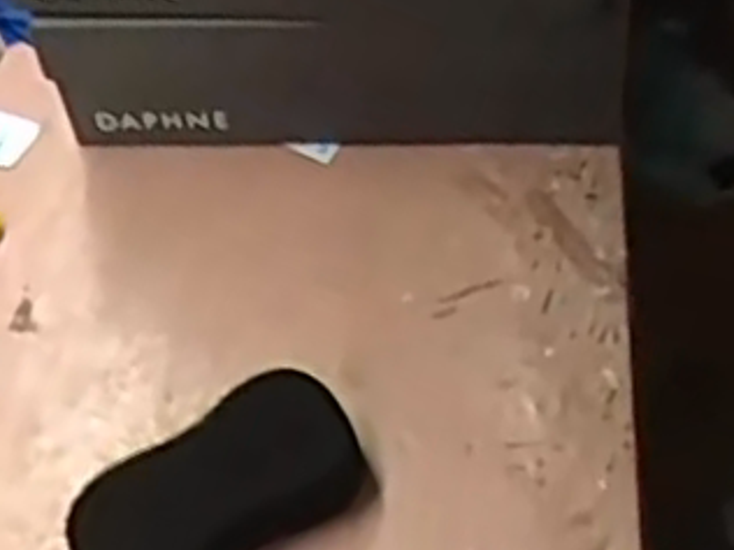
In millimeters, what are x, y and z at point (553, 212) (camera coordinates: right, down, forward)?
(97, -33, 715)

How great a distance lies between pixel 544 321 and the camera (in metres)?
0.68

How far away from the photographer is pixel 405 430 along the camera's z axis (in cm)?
65.2

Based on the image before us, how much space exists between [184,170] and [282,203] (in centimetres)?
5.8

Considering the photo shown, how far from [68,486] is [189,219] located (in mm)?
162

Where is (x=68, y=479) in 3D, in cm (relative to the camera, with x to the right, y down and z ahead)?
(-13.7, 9.3, 65.0)

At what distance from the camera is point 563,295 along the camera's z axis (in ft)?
2.24

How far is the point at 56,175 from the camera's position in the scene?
762 millimetres

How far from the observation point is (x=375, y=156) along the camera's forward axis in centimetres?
74.8

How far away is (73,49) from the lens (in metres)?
0.71

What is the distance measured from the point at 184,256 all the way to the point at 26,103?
0.591 ft

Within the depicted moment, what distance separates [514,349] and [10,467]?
24.2 cm

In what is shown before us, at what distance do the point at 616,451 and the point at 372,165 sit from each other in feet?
0.69

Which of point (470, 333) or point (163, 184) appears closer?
point (470, 333)

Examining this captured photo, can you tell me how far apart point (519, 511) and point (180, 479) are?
15.0 cm

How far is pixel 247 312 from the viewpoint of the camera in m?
0.71

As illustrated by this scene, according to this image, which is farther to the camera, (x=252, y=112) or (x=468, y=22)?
(x=252, y=112)

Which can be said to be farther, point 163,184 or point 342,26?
point 163,184

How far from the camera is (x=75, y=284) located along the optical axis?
71.9 cm

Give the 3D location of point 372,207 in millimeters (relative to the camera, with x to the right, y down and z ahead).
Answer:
(3, -36, 734)

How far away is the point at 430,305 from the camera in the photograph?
27.07 inches
